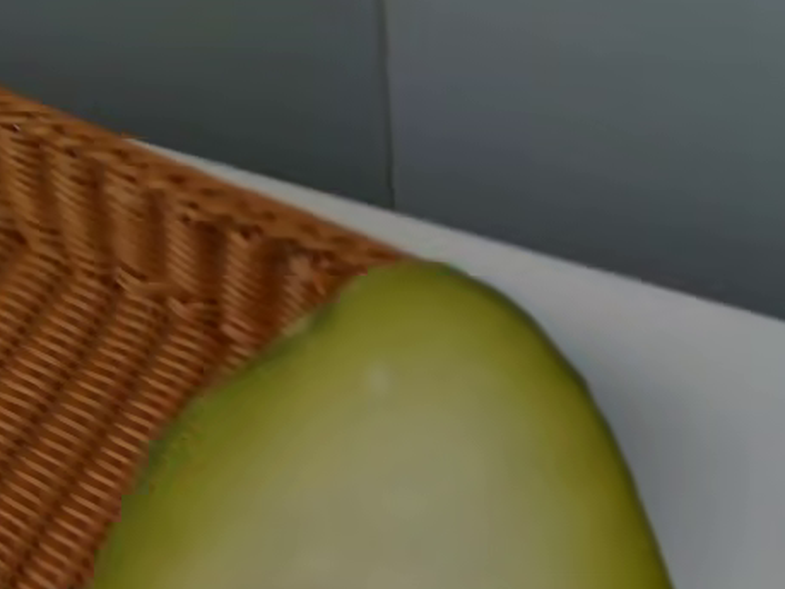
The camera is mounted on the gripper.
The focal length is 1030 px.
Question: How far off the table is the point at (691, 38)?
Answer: The point at (691, 38) is 24 mm above the table.

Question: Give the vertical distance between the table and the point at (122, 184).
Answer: Relative to the table, the height of the point at (122, 184) is 61 mm.

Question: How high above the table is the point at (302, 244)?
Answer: The point at (302, 244) is 67 mm above the table.

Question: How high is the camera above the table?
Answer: The camera is 374 mm above the table.

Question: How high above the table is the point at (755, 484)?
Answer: Relative to the table, the height of the point at (755, 484) is 0 mm.

